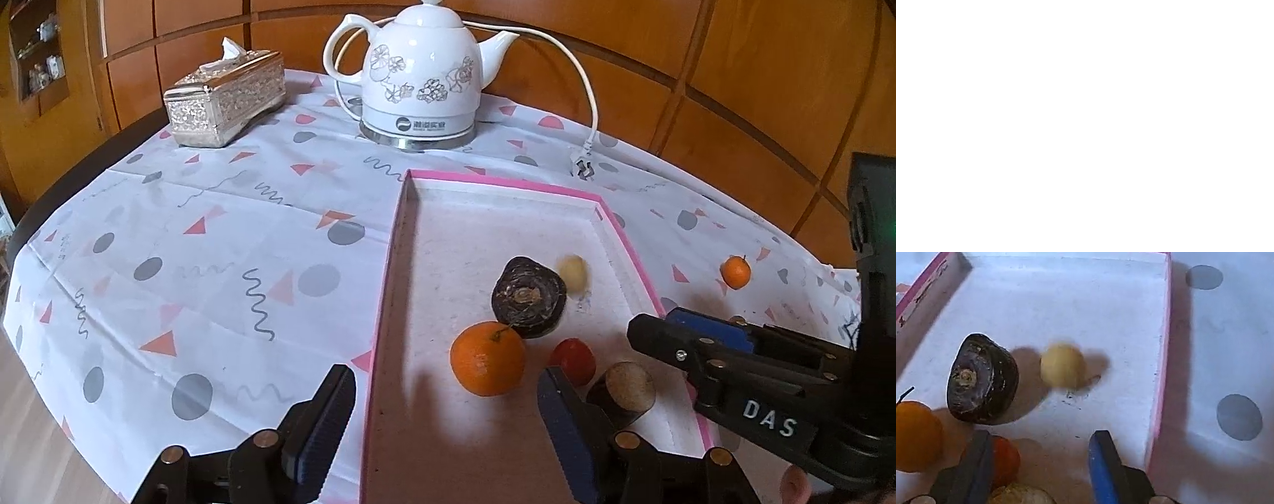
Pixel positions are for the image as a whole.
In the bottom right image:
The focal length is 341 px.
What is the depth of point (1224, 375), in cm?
18.6
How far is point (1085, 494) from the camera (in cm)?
15.7
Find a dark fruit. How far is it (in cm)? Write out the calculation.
Pixel: (982, 387)
Edges: (969, 423), (996, 343)
Span in the image = sqrt((996 - 969)^2 + (423 - 343)^2) = 84 px
Physical span ≈ 4.7 cm
Depth = focal length * physical span / span in the image = 341 * 4.7 / 84 = 19.1 cm
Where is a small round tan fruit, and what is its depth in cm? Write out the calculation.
Pixel: (1061, 366)
Edges: (1063, 343), (1063, 388)
Span in the image = 388 - 343 = 45 px
Physical span ≈ 2.5 cm
Depth = focal length * physical span / span in the image = 341 * 2.5 / 45 = 18.9 cm
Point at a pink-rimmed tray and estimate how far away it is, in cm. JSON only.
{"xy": [1161, 349], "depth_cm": 17.9}
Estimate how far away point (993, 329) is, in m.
0.244
